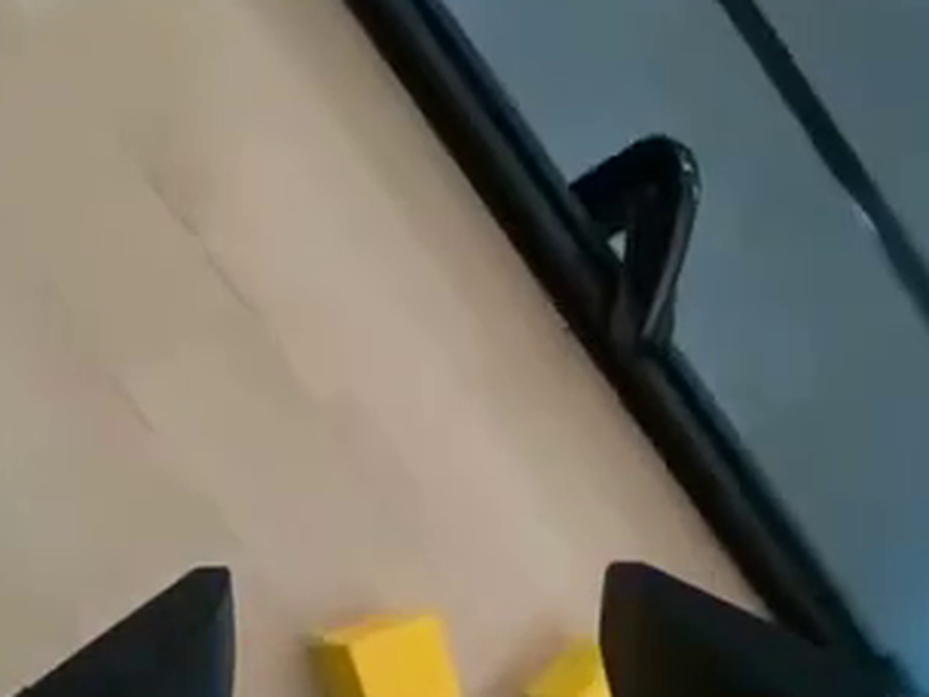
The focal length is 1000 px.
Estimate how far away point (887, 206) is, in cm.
168.8
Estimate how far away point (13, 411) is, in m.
0.29
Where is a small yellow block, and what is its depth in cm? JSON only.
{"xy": [386, 674], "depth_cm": 29.4}
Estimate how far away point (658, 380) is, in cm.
36.4
